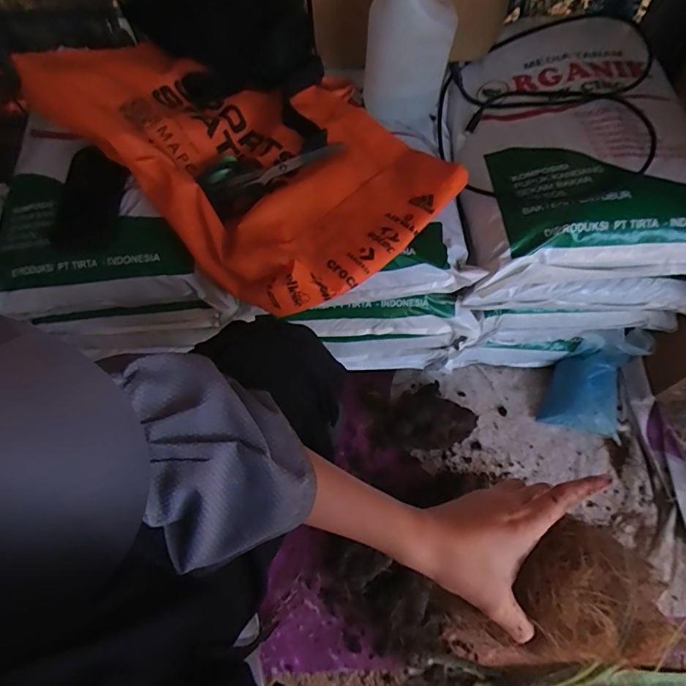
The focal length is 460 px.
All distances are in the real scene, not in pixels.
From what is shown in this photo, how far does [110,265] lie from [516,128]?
1.777 feet

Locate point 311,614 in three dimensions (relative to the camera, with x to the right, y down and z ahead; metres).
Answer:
(-0.047, 0.400, 0.683)

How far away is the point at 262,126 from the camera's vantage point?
0.61 meters

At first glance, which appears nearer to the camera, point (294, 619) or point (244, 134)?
point (244, 134)

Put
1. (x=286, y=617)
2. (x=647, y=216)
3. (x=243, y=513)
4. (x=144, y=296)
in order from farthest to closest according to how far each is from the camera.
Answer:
(x=286, y=617) > (x=144, y=296) > (x=647, y=216) > (x=243, y=513)

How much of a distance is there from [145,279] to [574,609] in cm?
52.8

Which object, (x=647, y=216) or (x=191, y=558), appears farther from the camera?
(x=647, y=216)

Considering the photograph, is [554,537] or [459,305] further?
[459,305]

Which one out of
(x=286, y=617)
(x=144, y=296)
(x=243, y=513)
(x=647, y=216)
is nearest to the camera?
(x=243, y=513)

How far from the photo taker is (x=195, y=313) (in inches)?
24.97

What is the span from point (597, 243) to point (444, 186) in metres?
0.18

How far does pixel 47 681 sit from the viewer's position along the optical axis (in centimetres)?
18.3

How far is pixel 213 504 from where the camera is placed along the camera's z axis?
0.967ft

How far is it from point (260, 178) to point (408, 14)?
243mm

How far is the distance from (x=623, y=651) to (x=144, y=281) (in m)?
0.57

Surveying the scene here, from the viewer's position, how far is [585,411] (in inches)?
29.62

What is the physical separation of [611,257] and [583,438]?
0.36 metres

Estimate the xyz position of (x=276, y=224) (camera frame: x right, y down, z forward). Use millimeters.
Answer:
(-78, -138, 539)

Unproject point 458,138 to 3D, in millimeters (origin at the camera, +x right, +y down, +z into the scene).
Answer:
(156, -277, 630)

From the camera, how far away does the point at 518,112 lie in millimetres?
620

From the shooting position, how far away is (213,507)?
295 millimetres

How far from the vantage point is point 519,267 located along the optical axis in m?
0.54

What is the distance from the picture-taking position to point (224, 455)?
29.4 centimetres
